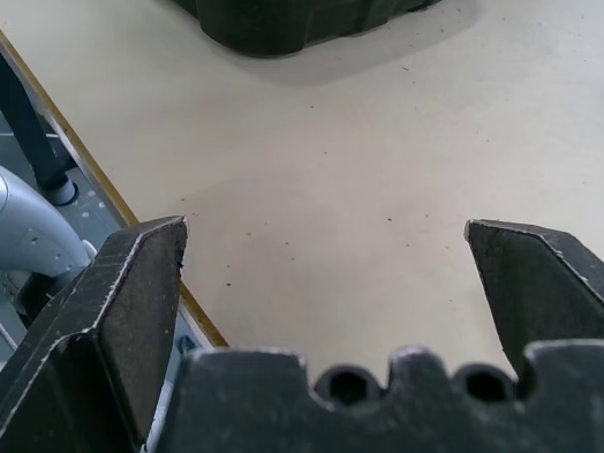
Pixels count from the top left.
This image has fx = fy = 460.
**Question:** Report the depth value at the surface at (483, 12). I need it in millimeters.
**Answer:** Depth: 224 mm.

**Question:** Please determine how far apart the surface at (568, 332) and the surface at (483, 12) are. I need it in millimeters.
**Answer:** 204 mm

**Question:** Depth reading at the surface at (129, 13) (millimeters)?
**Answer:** Close to 189 mm.

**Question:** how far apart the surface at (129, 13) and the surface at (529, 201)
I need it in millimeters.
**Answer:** approx 175 mm

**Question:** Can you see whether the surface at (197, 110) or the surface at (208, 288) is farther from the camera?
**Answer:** The surface at (197, 110) is the more distant one.

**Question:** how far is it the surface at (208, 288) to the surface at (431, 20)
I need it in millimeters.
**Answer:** The distance is about 170 mm.

